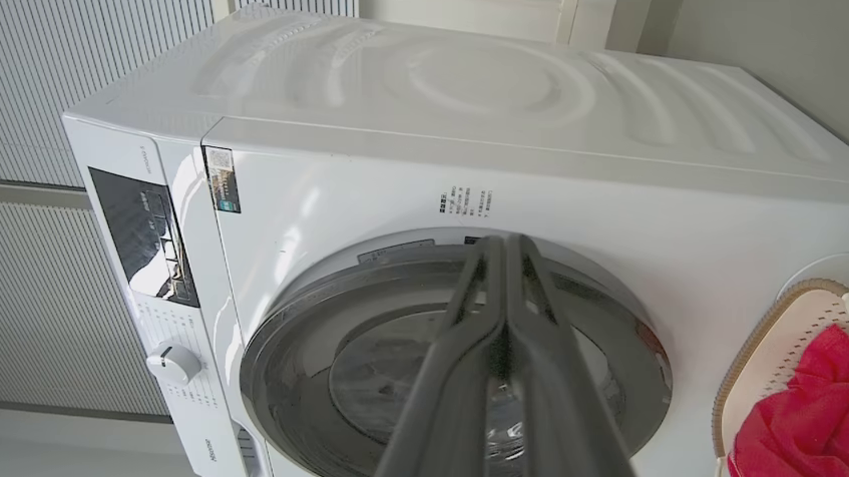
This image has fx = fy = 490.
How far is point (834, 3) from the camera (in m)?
0.661
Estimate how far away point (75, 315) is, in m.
1.760
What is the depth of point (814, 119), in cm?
68.1
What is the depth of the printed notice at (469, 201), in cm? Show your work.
Real size ~ 4.9 cm
Edges: (439, 198), (492, 204)
Size in pixels = sqrt((492 - 439)**2 + (204 - 198)**2) = 53 px
Depth = focal length * real size / size in pixels = 490 * 4.9 / 53 = 45.3 cm
